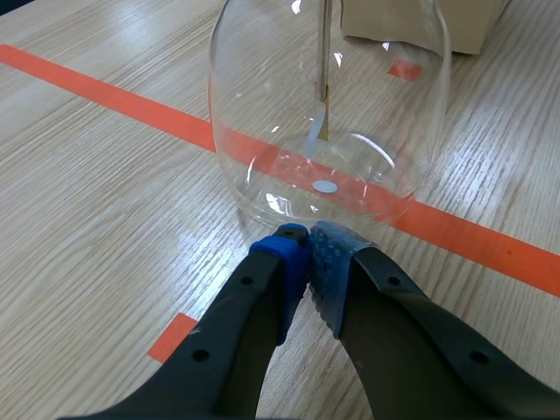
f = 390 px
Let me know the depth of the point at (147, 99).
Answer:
About 25.8 cm from the camera.
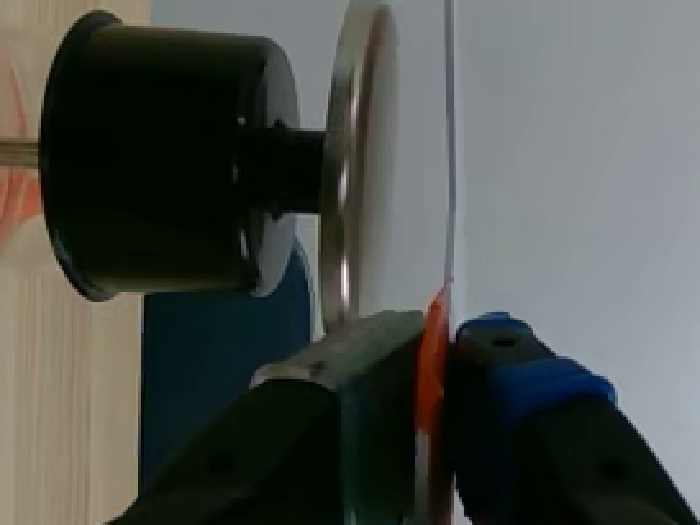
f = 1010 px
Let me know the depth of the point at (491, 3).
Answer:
About 115.7 cm from the camera.
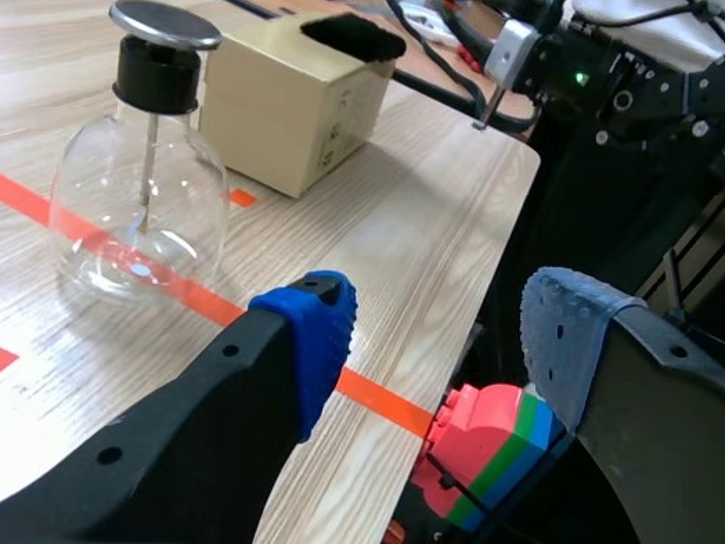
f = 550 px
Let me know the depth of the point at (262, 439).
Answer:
About 10.8 cm from the camera.
